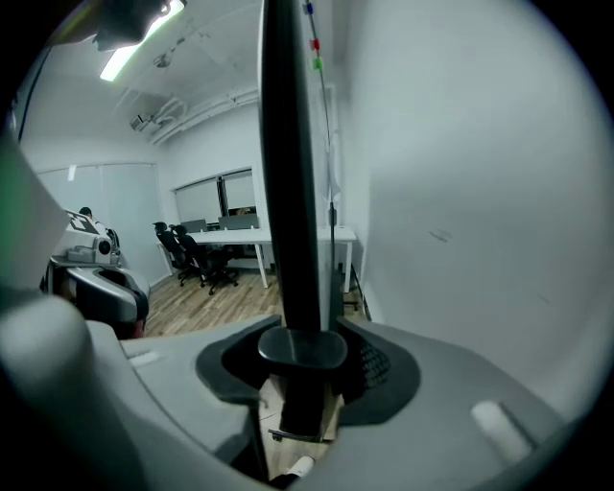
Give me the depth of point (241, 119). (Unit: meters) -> About 1.780 m
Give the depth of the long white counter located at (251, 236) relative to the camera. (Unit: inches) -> About 74.2 in
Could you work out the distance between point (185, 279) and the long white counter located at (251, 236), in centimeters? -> About 165.8 cm
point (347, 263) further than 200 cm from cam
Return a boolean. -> False
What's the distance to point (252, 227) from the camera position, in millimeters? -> About 2262 mm
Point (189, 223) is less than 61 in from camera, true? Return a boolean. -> False
